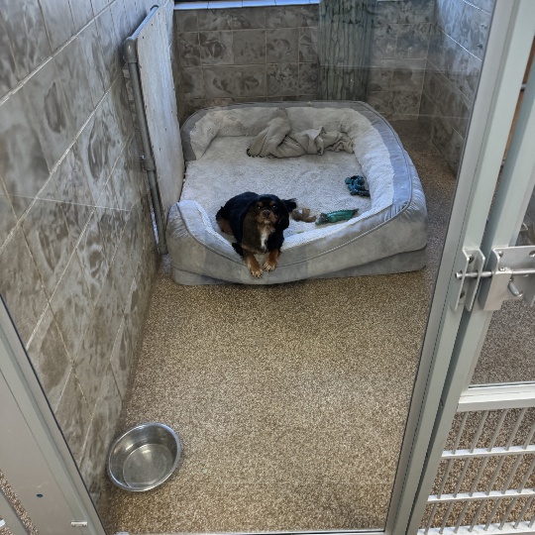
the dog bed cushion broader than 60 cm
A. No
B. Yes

B. Yes

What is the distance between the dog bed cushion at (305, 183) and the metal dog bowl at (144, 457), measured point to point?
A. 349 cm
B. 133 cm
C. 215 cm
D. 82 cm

B. 133 cm

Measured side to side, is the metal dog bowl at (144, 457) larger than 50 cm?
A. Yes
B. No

B. No

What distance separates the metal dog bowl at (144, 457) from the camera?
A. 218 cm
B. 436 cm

A. 218 cm

